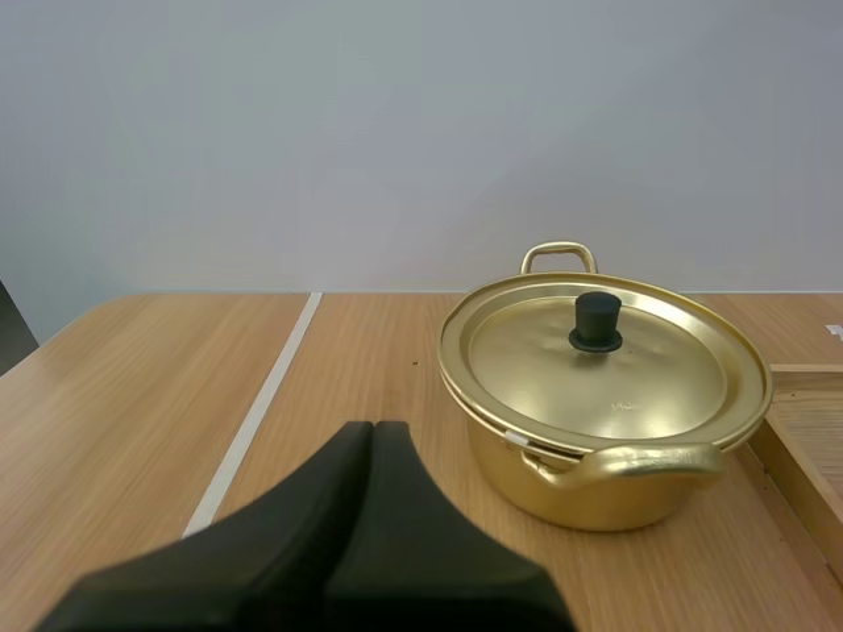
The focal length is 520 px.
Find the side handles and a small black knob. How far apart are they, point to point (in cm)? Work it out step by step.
Side handles: pixel (642, 464), depth ≈ 20.2 cm
Small black knob: pixel (596, 320), depth ≈ 26.0 cm
Offset across the image ≈ 5.6 cm
Depth offset = 26.0 − 20.2 = 5.8 cm
Straight-line distance = √(offset across the image² + depth offset²) = √(5.6² + 5.8²) = 8.1 cm
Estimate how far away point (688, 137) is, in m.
0.405
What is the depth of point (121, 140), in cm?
43.5
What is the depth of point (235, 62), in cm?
39.6
